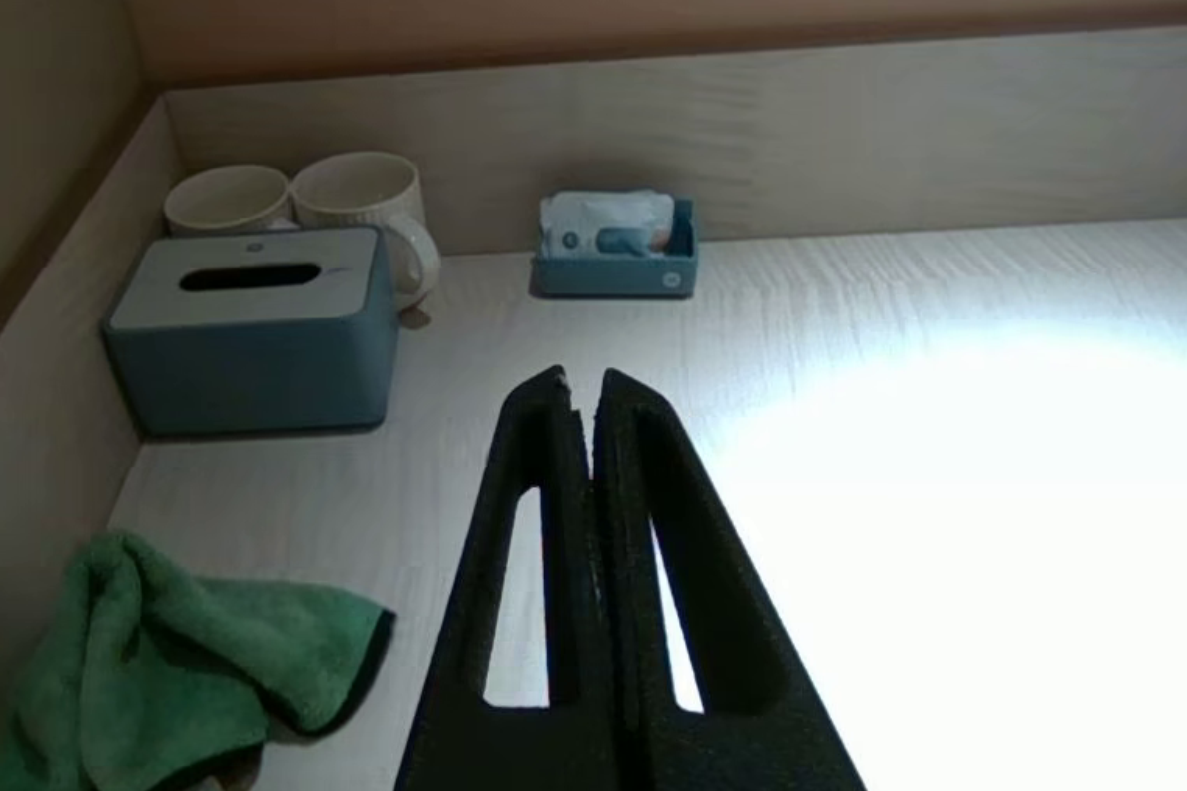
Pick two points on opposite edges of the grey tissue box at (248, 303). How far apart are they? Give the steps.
True size: about 13.0 cm
Edge pixels: (244, 235), (256, 431)
Apparent size = sqrt((256 - 244)^2 + (431 - 235)^2) = 196 px
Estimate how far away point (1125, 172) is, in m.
0.753
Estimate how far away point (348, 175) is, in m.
0.732
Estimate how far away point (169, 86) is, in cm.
72.9
